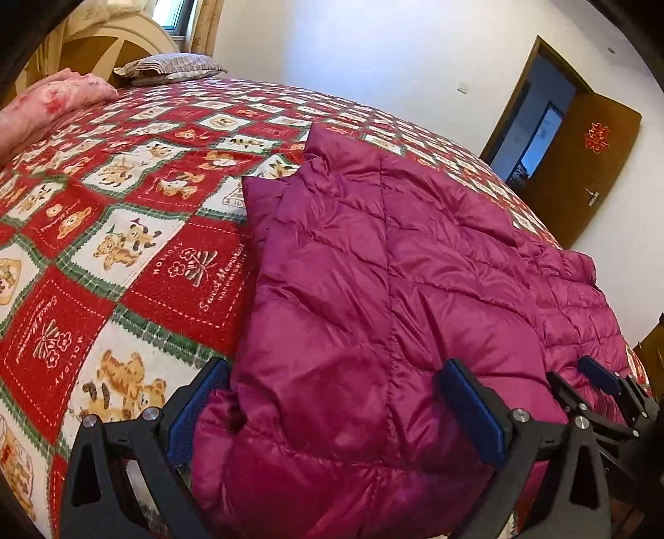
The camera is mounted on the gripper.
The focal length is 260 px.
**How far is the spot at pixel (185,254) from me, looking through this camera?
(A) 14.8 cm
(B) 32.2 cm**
(A) 14.8 cm

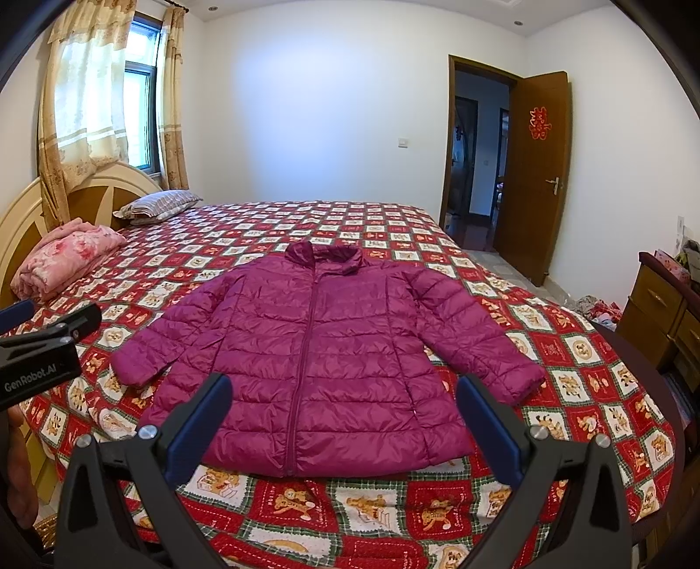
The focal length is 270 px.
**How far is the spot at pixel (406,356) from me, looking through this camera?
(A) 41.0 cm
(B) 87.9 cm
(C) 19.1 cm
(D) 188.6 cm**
(A) 41.0 cm

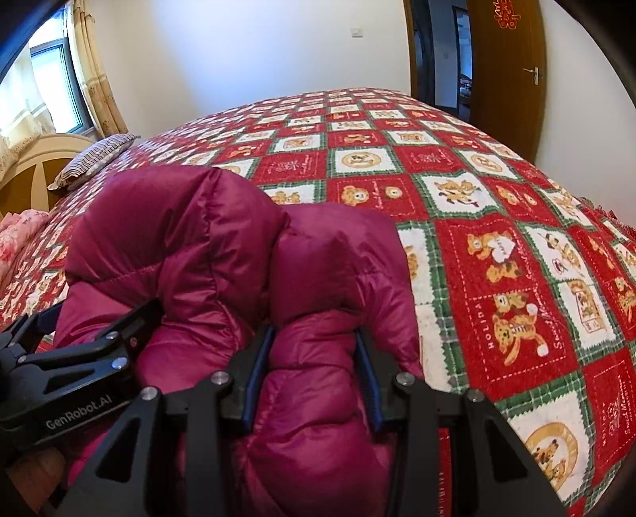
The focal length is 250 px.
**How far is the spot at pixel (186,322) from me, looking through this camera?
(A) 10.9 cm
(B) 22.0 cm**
(A) 10.9 cm

